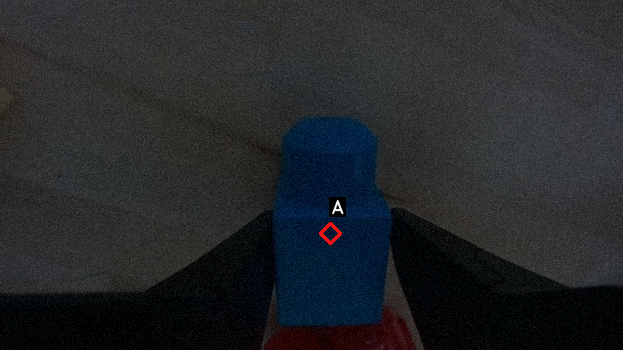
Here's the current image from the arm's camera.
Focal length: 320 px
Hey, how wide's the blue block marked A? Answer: Approx. 3.2 cm
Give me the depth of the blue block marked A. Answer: Approx. 8.6 cm
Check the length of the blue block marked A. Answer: Approx. 6.3 cm
